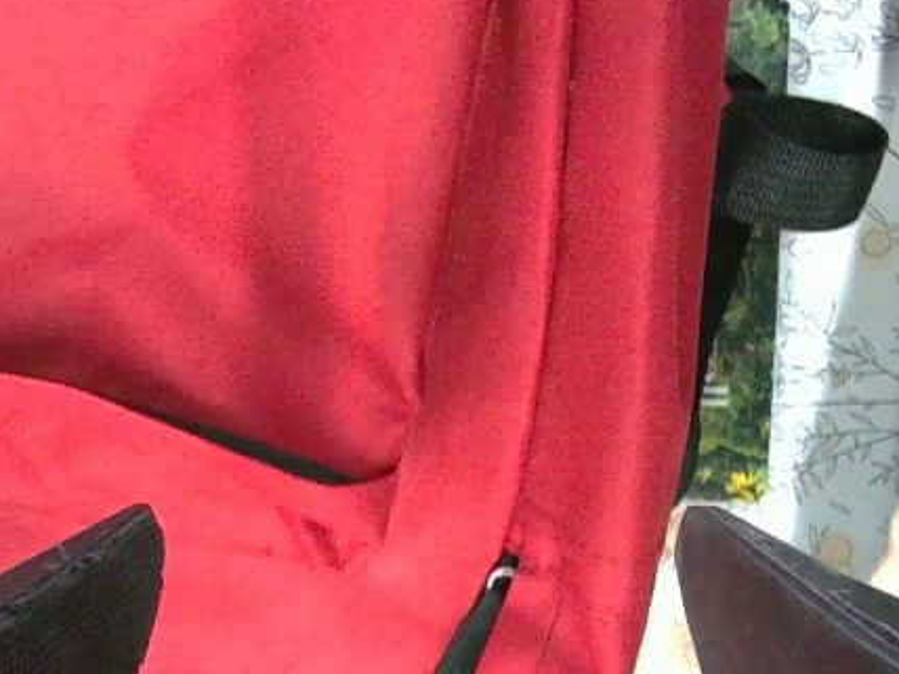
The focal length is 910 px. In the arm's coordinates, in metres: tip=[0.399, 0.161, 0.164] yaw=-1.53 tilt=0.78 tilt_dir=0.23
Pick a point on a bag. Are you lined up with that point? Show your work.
Bag: pixel (74, 211)
Going straight down, the gripper lands at: (493, 441)
Error right in the image: about -0.112 m
Error up in the image: about 0.063 m
Image right, in the arm's axes = (cos(yaw), sin(yaw)) = (cos(-1.53), sin(-1.53)) = (0.041, -0.999)
Image up, in the arm's axes = (-sin(yaw), cos(yaw)) = (0.999, 0.041)
Move = error right * image right + error up * image up = -0.112 * (0.041, -0.999) + 0.063 * (0.999, 0.041) = (0.058, 0.114) m
New position = tip + move = (0.399, 0.161) + (0.058, 0.114) = (0.457, 0.275) m
Length of the move = sqrt(0.058^2 + 0.114^2) = 0.128 m
Lined up (within 0.02 m)? 0.128 >= 0.02, so no
